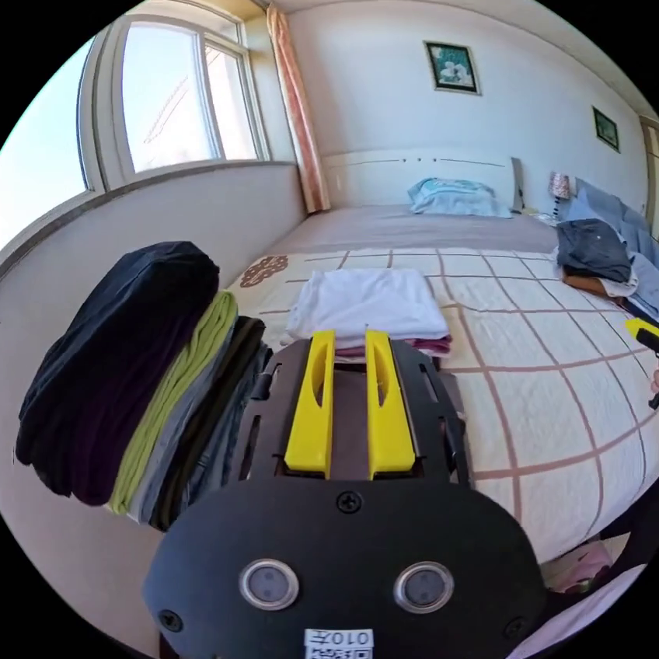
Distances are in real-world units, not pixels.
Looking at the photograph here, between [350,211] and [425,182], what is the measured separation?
2.571ft

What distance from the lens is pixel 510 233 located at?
1036 mm

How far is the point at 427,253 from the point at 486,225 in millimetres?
802

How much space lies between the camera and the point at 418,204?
1.560 metres

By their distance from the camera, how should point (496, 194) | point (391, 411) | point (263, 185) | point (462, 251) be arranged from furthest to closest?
point (496, 194) → point (263, 185) → point (462, 251) → point (391, 411)

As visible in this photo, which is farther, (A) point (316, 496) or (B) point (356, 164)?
(B) point (356, 164)

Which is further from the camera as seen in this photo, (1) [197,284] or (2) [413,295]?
(2) [413,295]

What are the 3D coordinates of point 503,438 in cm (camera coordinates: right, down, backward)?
(30.3, 18.9, -27.7)

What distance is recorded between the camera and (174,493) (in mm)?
209

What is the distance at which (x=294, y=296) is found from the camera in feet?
2.532

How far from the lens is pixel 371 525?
0.130 feet

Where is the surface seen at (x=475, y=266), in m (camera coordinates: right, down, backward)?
(0.590, -0.261, -0.746)

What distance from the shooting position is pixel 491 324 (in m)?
0.494

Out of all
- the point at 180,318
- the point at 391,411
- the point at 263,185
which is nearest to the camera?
the point at 391,411

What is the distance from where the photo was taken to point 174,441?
0.241m

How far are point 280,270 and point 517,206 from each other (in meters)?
2.478

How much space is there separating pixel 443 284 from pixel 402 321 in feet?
1.218

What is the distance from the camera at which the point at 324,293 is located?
0.561 metres

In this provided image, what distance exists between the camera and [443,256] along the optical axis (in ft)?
2.759

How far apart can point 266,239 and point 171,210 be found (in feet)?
2.325

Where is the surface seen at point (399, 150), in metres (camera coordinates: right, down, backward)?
(0.636, -1.703, -1.600)

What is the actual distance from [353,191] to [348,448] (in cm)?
223.3

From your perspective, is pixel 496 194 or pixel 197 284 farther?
pixel 496 194
